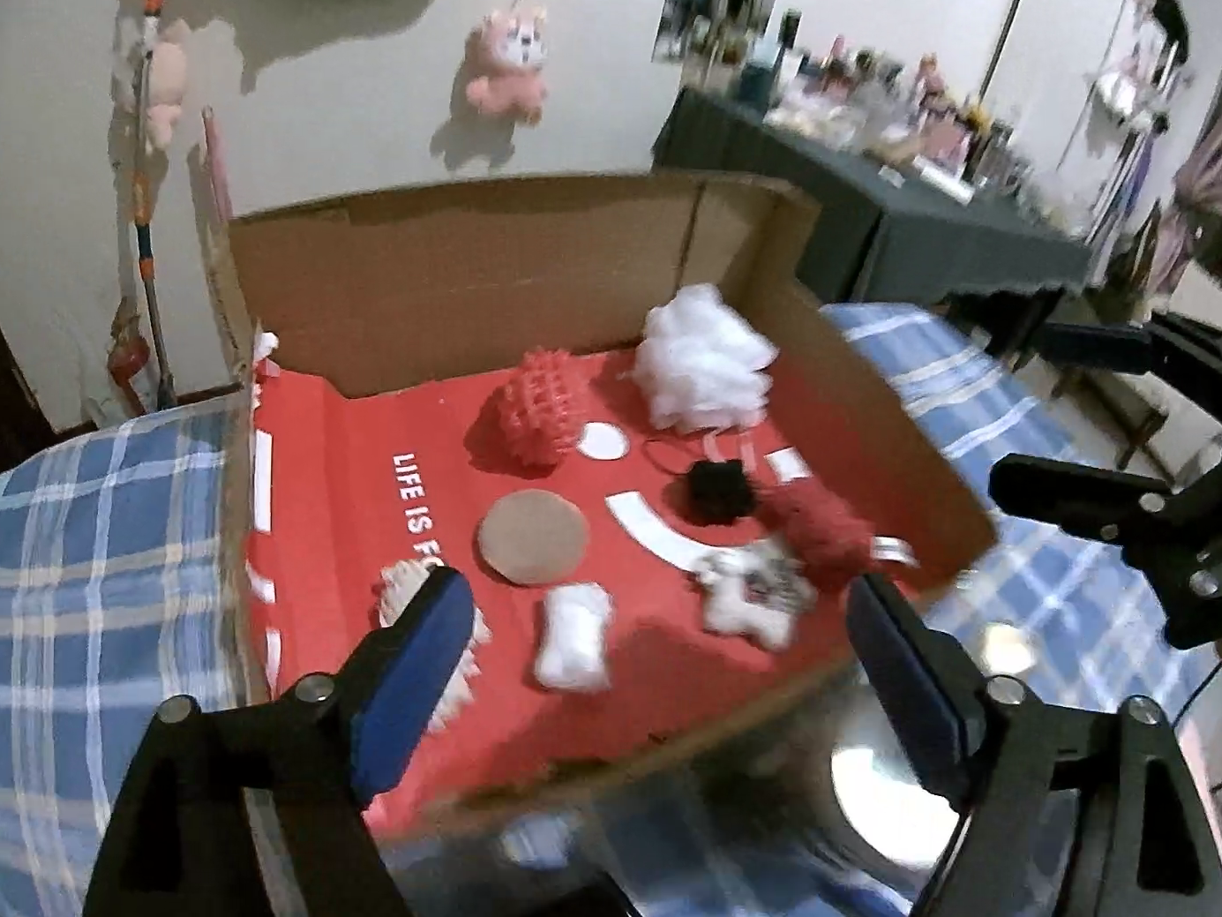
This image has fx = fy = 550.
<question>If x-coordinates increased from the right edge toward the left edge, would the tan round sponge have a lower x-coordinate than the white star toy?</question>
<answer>no</answer>
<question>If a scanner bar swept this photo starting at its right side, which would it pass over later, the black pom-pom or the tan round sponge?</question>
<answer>the tan round sponge</answer>
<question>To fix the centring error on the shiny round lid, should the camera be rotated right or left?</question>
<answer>right</answer>
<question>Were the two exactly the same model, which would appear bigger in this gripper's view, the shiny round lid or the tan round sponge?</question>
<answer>the shiny round lid</answer>
